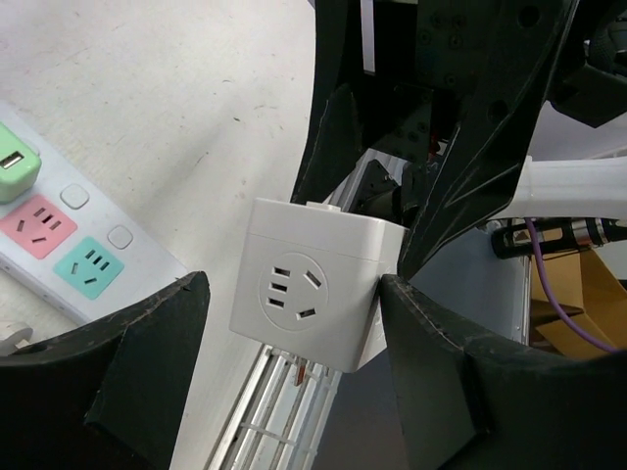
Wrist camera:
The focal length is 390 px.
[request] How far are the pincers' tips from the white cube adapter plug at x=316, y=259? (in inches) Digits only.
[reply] 0.5
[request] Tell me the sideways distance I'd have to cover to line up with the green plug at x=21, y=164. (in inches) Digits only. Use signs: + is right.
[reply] -6.2
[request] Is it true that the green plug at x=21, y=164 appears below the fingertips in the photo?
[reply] no
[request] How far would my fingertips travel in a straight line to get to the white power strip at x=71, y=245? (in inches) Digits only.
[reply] 7.7
